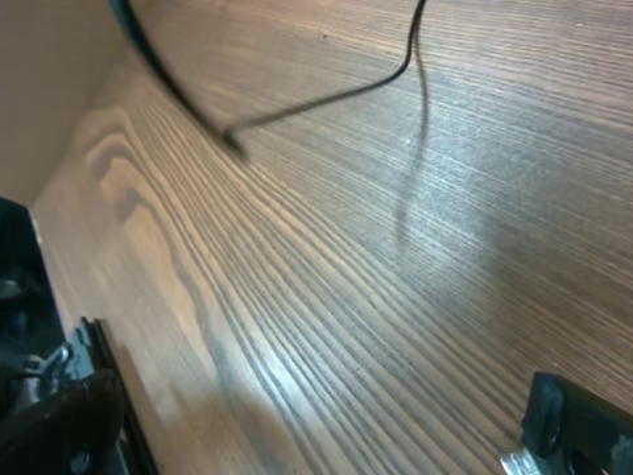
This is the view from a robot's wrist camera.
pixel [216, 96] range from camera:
452 millimetres
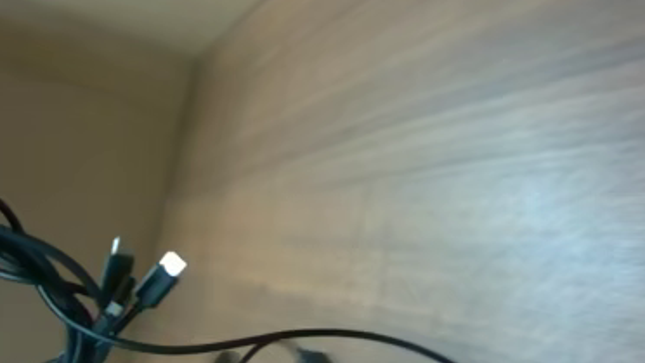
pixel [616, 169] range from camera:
285 millimetres
